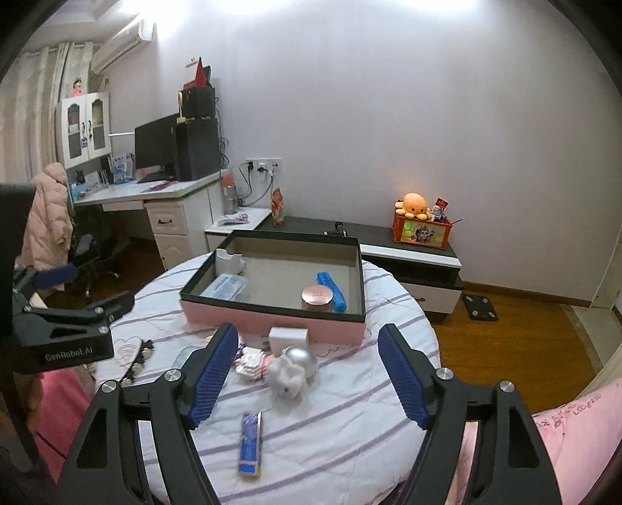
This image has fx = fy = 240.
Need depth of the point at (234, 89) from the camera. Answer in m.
1.19
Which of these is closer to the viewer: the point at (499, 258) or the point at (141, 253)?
point at (499, 258)
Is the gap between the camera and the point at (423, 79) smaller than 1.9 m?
yes
